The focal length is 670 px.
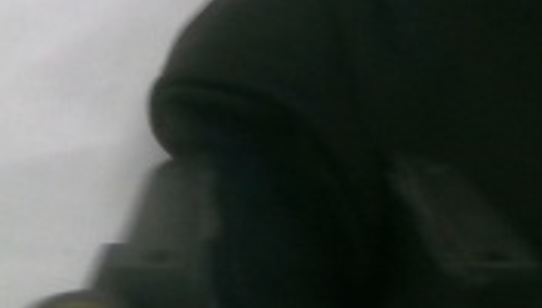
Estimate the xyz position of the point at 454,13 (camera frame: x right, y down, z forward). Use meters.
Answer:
(0.037, -0.029, 0.139)

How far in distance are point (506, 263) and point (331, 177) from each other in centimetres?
3.2

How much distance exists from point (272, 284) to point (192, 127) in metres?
0.025

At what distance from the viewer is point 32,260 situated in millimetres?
103

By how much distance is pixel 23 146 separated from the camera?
0.354 feet

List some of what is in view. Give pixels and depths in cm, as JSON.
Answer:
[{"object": "dark fabric", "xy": [275, 263], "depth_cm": 9.5}]

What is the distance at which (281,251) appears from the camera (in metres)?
0.096

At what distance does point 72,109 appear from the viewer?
0.112 meters

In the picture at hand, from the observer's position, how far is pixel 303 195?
100mm

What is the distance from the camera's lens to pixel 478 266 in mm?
76

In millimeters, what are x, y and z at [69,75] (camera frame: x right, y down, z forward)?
(-35, -13, 113)

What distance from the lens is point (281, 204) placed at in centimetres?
9.9

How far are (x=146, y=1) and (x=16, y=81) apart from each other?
0.090 ft

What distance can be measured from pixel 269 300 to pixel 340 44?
1.98 inches

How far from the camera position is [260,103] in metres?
0.100
